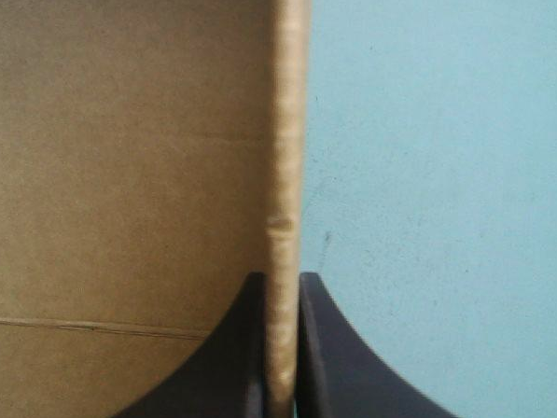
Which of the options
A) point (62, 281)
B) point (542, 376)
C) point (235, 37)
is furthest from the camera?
point (542, 376)

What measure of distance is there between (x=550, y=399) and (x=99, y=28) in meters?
0.451

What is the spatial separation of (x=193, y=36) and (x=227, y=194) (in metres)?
0.056

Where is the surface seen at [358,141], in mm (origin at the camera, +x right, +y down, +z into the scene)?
(80, -68, 459)

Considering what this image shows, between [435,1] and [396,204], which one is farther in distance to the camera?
[435,1]

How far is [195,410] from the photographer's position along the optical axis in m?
0.065

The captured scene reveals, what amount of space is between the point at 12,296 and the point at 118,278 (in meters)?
0.043

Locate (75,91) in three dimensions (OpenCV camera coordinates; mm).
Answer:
(-71, -41, 161)

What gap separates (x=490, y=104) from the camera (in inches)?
19.05

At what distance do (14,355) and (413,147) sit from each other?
0.387 meters

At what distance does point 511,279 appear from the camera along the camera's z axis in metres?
0.436

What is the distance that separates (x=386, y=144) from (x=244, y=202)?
0.322 m

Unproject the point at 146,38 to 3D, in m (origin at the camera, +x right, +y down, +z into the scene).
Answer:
(-0.045, -0.058, 0.155)

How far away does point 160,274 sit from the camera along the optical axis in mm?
178

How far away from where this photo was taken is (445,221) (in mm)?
446

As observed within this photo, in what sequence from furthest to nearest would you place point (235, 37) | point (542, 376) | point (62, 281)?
1. point (542, 376)
2. point (62, 281)
3. point (235, 37)

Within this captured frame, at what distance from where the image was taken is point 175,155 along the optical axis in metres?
0.167

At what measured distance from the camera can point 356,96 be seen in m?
0.472

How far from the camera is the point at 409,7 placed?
0.507 m

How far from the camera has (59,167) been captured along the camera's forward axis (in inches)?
6.66

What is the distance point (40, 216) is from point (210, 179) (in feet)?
0.218
